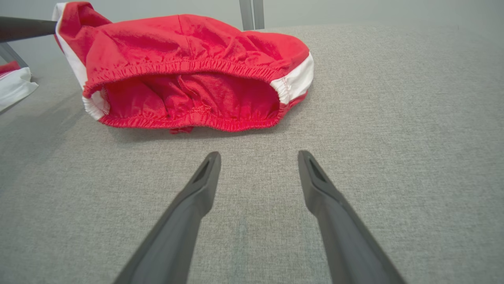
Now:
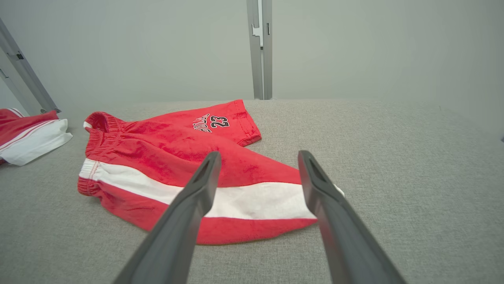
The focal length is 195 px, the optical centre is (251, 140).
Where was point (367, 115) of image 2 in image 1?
[375, 35]
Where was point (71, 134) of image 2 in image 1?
[36, 83]
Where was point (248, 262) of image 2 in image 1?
[239, 194]
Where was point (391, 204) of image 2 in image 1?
[404, 124]
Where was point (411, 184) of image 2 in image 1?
[426, 102]
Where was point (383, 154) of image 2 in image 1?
[394, 73]
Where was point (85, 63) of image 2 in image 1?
[47, 9]
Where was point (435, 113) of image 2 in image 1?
[452, 31]
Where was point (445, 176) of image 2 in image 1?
[466, 93]
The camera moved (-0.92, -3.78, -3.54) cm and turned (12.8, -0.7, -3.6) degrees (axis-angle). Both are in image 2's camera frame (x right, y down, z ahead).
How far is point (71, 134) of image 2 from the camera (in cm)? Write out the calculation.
Match in image 1: (36, 83)
Lens distortion: too large to triangulate
Depth ≈ 38.7 cm
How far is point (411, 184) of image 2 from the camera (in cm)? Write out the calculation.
Match in image 1: (426, 102)
Lens distortion: too large to triangulate
Depth ≈ 23.8 cm
